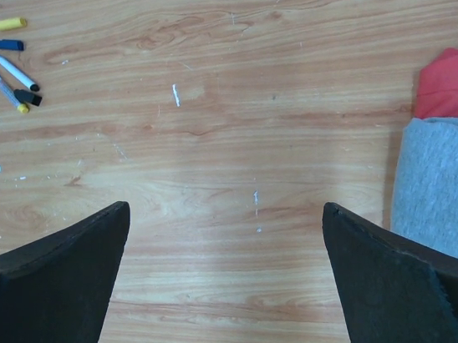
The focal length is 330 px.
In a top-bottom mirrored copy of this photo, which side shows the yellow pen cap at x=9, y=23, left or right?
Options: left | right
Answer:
left
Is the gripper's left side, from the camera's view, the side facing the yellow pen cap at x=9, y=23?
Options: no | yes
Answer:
yes
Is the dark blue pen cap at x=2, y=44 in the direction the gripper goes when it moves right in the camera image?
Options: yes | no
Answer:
no
